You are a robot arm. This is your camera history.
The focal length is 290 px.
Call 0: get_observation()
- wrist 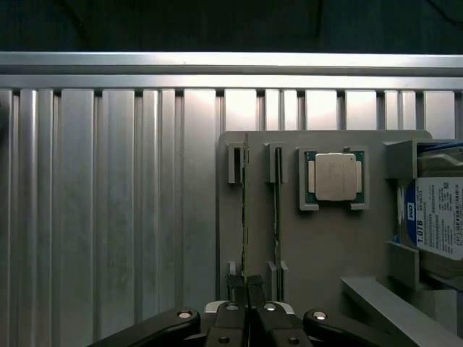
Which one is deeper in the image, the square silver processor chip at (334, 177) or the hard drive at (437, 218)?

Of the pair the hard drive at (437, 218) and the square silver processor chip at (334, 177), the one farther out is the square silver processor chip.

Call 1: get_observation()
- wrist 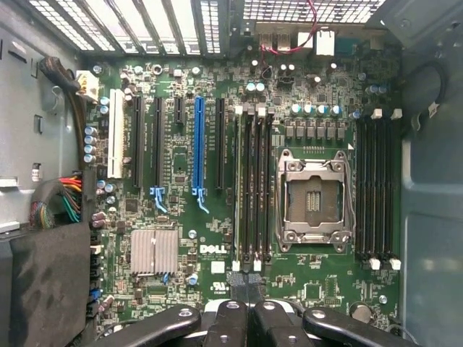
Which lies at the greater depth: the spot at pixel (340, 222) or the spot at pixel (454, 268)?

From the camera's viewpoint, the farther of the spot at pixel (340, 222) and the spot at pixel (454, 268) is the spot at pixel (340, 222).

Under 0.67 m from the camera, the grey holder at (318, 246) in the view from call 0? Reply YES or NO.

YES

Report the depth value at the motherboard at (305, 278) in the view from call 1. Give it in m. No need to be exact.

The estimated depth of the motherboard at (305, 278) in the view from call 1 from the camera is 0.29 m.

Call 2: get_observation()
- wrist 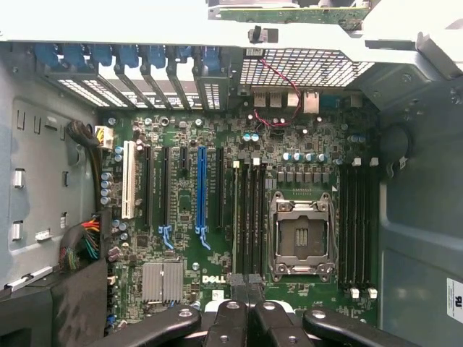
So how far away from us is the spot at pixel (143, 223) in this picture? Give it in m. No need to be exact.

The spot at pixel (143, 223) sits 0.33 m from the camera.

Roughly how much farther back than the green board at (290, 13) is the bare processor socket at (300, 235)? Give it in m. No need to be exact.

The front-to-back separation from the green board at (290, 13) back to the bare processor socket at (300, 235) is 0.05 m.

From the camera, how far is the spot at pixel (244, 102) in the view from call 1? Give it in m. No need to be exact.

The distance from the camera to the spot at pixel (244, 102) in the view from call 1 comes out to 0.29 m.

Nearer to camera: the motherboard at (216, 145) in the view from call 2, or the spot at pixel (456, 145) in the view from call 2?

Of the motherboard at (216, 145) in the view from call 2 and the spot at pixel (456, 145) in the view from call 2, the lower depth value goes to the spot at pixel (456, 145) in the view from call 2.

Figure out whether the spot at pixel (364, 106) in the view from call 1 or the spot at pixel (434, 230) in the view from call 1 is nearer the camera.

Comparing the spot at pixel (434, 230) in the view from call 1 with the spot at pixel (364, 106) in the view from call 1, the nearer to the camera is the spot at pixel (434, 230) in the view from call 1.

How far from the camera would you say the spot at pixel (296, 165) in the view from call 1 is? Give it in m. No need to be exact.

The z-distance from the camera to the spot at pixel (296, 165) in the view from call 1 is 0.28 m.

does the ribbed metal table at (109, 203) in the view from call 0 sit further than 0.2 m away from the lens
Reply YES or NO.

YES

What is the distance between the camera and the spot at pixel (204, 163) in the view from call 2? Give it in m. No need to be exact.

The camera is separated from the spot at pixel (204, 163) in the view from call 2 by 0.32 m.

